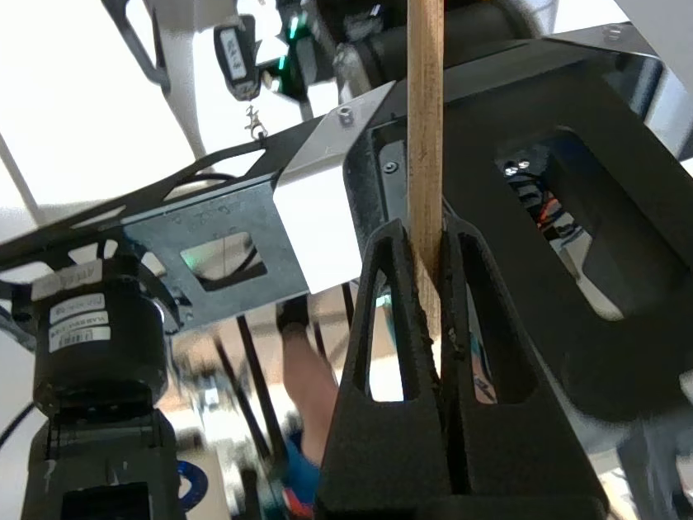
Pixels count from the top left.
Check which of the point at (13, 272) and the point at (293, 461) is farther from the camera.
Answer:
the point at (293, 461)
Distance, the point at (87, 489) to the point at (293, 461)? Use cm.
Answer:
approx. 126.3 centimetres
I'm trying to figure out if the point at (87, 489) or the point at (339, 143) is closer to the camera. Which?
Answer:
the point at (87, 489)
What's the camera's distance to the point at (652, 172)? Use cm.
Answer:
approx. 32.2 centimetres
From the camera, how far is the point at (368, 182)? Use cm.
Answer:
approx. 41.1 centimetres
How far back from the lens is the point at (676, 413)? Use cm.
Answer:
approx. 23.5 centimetres
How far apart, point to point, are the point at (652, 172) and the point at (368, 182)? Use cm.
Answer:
approx. 19.3 centimetres
